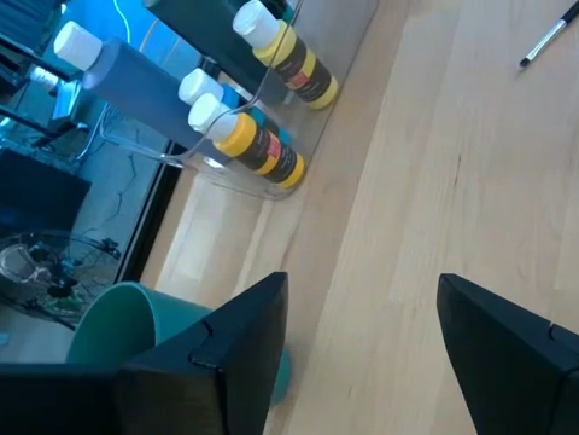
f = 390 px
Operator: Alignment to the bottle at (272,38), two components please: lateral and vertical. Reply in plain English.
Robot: For a straight-on approach to the bottle at (272,38), shift the end effector 5.0cm left and 8.4cm up.
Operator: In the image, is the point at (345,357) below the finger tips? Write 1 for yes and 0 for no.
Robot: 1.
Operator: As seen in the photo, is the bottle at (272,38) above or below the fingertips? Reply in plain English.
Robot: In the photo, the bottle at (272,38) is above the fingertips.
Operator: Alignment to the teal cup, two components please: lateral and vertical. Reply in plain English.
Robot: For a straight-on approach to the teal cup, shift the end effector 12.3cm left and 7.6cm down.
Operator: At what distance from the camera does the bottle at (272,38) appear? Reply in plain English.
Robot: The bottle at (272,38) lies at roughly 28.3cm from the camera.
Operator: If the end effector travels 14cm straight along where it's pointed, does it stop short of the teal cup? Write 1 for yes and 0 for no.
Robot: 0
